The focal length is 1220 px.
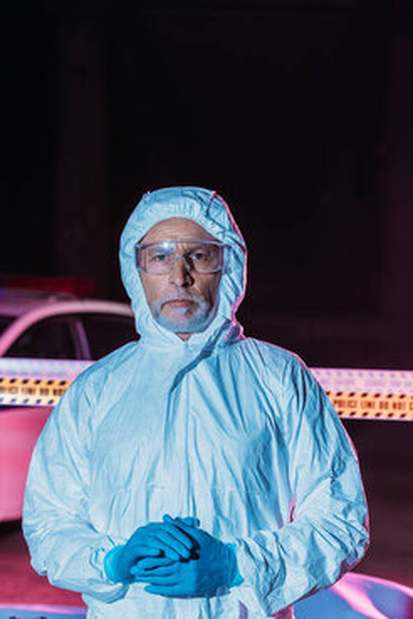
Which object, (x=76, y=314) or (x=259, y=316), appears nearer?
(x=76, y=314)

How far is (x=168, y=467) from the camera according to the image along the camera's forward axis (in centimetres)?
260

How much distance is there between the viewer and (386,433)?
1406 cm

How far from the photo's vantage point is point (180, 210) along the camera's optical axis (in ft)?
9.02

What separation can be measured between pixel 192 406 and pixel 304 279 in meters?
43.0

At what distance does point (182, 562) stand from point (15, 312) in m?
6.09

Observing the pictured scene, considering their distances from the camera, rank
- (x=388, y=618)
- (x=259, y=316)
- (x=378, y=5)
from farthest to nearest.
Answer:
(x=259, y=316), (x=378, y=5), (x=388, y=618)

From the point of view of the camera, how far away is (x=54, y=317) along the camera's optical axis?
8.52 meters

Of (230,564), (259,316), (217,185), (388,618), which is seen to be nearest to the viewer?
(230,564)

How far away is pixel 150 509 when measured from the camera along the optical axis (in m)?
2.60

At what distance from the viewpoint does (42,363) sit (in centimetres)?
546

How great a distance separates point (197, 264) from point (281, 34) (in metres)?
24.6

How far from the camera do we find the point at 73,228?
73.6 feet

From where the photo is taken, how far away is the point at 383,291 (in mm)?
25178

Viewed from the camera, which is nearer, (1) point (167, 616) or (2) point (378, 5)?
(1) point (167, 616)

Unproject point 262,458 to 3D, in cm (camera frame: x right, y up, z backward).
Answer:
(12, -32, -264)

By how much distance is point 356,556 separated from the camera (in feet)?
8.54

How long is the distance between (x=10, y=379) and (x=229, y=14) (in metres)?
19.9

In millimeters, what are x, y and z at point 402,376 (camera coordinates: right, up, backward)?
(836, -286, -5198)

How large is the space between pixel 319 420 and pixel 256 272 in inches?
1680

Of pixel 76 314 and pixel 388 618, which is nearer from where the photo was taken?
pixel 388 618

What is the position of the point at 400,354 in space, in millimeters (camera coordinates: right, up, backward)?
(3606, -842, -22651)

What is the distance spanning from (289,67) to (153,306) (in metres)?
29.9
